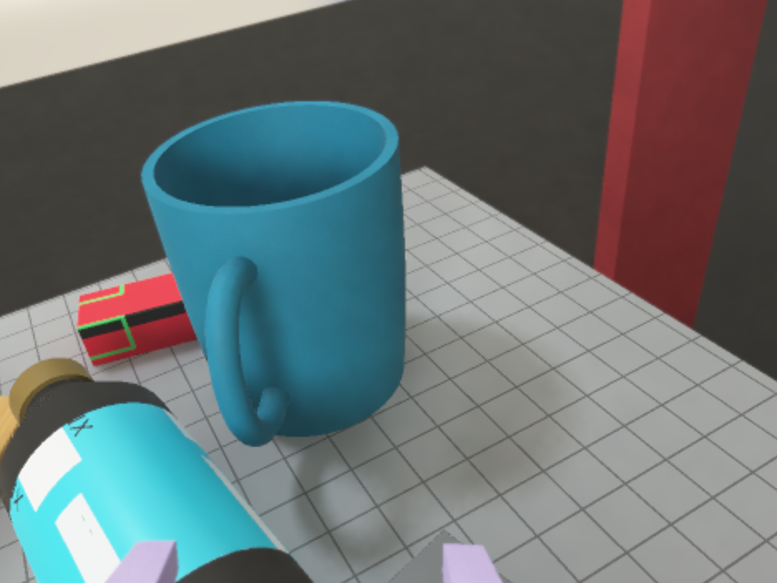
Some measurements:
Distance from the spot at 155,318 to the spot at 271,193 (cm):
8 cm
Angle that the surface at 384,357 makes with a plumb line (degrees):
5 deg
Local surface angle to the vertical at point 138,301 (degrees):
89 deg
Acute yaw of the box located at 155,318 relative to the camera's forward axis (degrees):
75 deg
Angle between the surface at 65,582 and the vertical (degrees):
41 deg
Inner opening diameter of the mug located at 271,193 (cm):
8 cm
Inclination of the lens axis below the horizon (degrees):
36 deg
